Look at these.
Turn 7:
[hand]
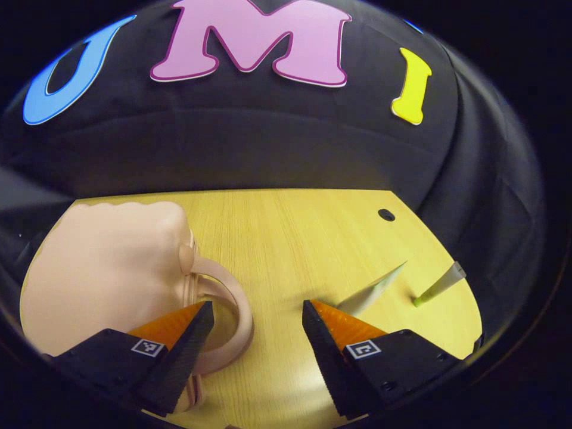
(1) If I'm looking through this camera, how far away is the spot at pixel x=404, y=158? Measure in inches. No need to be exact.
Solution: 20 inches
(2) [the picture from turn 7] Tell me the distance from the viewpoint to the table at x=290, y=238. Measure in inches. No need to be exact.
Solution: 15 inches
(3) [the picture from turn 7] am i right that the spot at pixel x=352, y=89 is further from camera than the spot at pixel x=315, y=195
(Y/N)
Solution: N
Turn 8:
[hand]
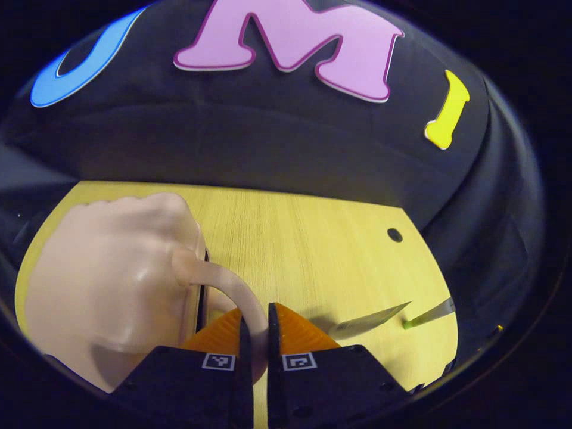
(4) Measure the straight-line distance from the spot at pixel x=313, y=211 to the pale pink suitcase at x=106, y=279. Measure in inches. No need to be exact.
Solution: 18 inches
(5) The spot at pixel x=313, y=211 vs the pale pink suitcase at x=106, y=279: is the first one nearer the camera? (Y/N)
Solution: N
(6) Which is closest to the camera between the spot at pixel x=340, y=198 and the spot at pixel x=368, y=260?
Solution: The spot at pixel x=368, y=260
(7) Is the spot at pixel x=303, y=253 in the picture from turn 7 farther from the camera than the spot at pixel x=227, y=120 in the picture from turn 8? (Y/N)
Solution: Y
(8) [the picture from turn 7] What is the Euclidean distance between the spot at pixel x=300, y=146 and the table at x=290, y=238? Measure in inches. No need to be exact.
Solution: 9 inches
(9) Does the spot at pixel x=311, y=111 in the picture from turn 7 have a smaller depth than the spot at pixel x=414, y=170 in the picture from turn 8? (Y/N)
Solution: Y
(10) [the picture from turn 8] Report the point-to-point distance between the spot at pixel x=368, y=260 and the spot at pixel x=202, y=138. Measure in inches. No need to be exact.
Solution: 18 inches
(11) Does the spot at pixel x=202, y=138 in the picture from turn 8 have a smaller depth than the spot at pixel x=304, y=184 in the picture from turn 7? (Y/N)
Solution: Y
